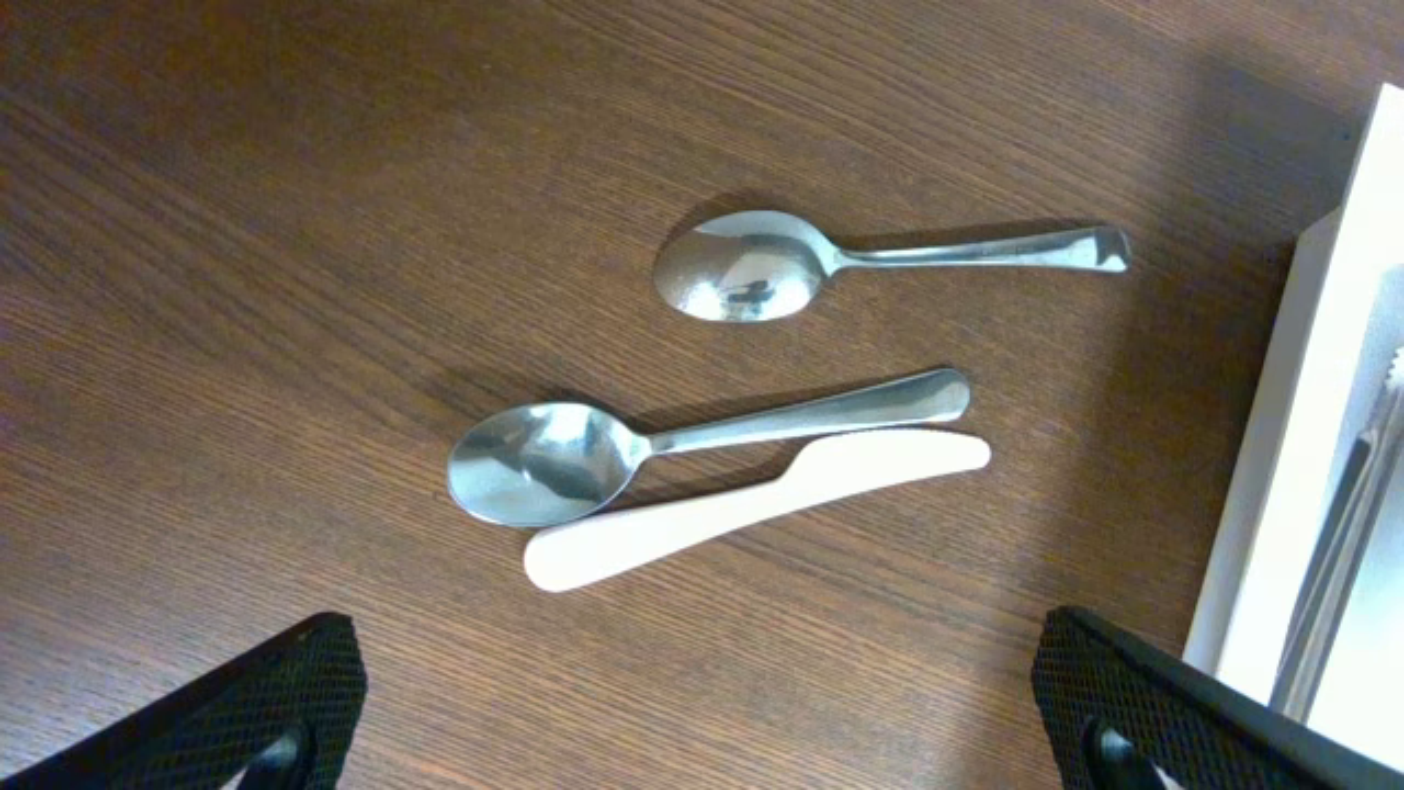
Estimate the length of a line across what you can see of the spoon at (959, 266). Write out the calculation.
Physical span ≈ 19.0 cm
Opposite edges: (657, 266), (1126, 266)
Span in pixels = 1126 - 657 = 469 px
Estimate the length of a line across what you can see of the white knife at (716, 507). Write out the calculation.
Physical span ≈ 16.7 cm
Opposite edges: (526, 564), (961, 435)
Span in pixels = sqrt((961 - 526)^2 + (564 - 435)^2) = 454 px
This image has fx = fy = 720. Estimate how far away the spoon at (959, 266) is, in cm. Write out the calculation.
Depth = focal length * physical span / span in pixels = 720 * 19.0 / 469 = 29.2 cm
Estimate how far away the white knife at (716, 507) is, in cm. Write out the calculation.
Depth = focal length * physical span / span in pixels = 720 * 16.7 / 454 = 26.5 cm
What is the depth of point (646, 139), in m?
0.277
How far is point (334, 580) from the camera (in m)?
0.247
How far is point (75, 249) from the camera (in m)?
0.253
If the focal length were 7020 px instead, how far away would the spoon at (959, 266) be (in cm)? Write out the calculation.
Depth = focal length * physical span / span in pixels = 7020 * 19.0 / 469 = 284.4 cm
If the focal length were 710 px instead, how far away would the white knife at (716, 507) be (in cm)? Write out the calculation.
Depth = focal length * physical span / span in pixels = 710 * 16.7 / 454 = 26.1 cm
